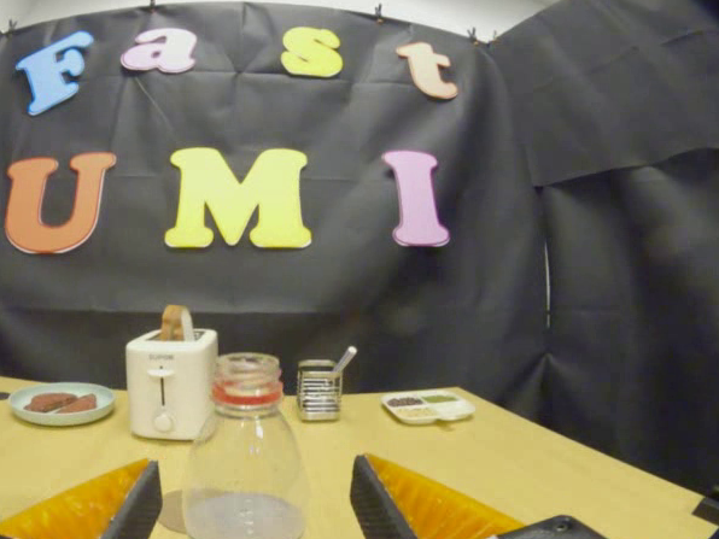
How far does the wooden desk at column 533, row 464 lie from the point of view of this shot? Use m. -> 0.425 meters.
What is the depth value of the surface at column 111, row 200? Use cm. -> Approximately 78.5 centimeters.
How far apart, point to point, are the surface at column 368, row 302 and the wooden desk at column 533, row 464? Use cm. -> Straight line: 57.4 centimeters.
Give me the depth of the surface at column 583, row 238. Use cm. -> The surface at column 583, row 238 sits about 99.7 centimeters away.
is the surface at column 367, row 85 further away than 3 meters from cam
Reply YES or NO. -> NO.
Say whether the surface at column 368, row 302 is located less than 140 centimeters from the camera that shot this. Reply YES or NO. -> YES.
